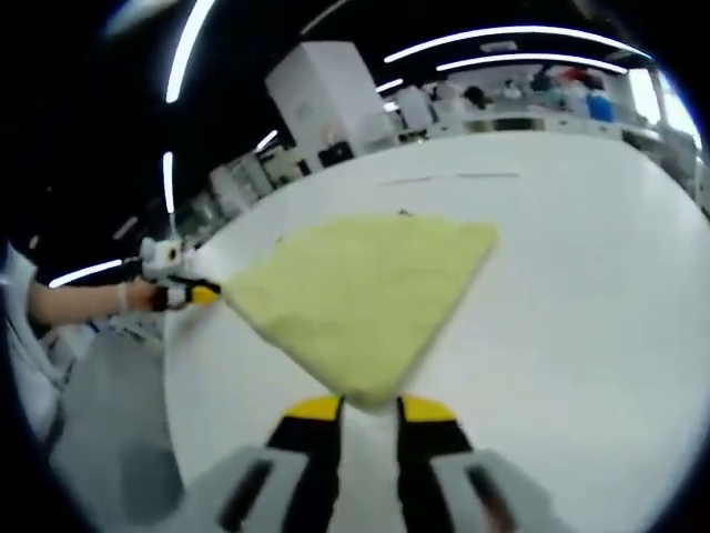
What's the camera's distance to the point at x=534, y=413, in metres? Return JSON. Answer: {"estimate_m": 0.080}
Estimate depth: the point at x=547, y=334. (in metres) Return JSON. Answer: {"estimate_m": 0.107}
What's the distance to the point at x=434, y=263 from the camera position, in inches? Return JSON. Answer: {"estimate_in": 7.7}
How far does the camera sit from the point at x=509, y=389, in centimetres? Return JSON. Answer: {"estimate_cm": 9.7}
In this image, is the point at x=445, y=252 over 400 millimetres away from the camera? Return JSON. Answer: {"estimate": false}
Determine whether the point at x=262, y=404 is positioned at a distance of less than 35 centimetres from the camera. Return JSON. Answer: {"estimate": true}
